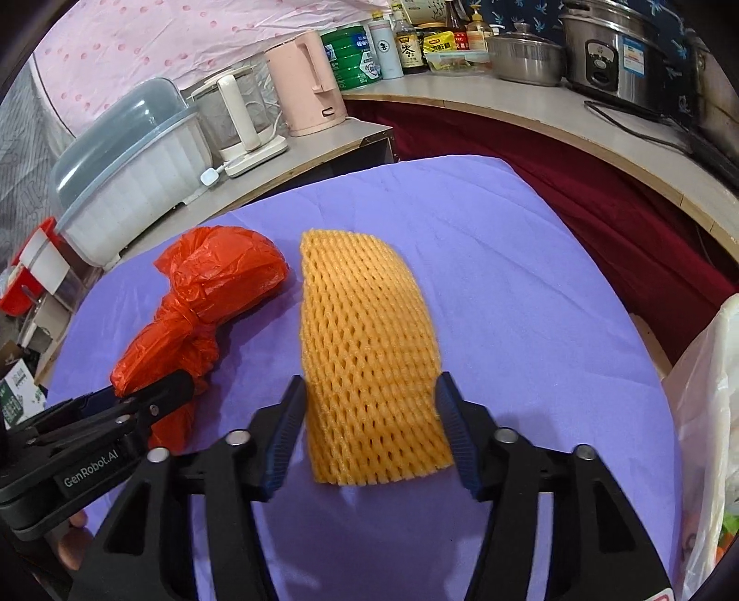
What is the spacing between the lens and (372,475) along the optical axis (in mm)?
103

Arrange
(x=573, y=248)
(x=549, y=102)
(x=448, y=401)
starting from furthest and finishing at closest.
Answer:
(x=549, y=102) → (x=573, y=248) → (x=448, y=401)

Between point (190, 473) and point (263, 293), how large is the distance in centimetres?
12.5

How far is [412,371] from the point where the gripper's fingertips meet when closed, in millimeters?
20

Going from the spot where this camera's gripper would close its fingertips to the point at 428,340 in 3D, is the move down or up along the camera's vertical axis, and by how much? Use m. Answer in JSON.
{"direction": "up", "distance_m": 0.022}

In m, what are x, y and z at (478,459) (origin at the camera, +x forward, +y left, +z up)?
(0.069, -0.030, -0.042)

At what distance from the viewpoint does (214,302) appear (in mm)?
143

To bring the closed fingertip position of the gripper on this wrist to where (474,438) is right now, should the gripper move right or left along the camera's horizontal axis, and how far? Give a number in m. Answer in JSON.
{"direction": "right", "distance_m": 0.030}

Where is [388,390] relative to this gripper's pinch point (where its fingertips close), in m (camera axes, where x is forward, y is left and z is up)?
(-0.012, -0.006, 0.003)

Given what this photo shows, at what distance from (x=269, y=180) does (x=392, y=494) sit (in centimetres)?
46.1

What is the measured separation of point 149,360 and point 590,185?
462 millimetres

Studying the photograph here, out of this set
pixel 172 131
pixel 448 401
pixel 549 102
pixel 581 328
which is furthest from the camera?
pixel 172 131

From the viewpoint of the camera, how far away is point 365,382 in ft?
0.391

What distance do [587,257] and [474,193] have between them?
108mm

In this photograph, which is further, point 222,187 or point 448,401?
point 222,187

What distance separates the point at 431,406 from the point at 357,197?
0.198 m

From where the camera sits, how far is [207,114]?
41.5 centimetres

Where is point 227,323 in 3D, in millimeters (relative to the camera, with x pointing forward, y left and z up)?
(185, 103, -9)

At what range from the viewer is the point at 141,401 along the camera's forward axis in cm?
9.5

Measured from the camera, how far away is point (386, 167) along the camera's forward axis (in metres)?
0.274

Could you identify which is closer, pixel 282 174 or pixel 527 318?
pixel 527 318

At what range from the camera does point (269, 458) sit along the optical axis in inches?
2.77

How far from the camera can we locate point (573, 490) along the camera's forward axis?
0.161ft

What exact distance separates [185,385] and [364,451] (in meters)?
0.098

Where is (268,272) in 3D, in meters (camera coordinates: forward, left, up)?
(0.160, 0.061, 0.022)

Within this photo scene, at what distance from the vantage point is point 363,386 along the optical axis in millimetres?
119

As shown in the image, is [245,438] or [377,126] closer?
[245,438]
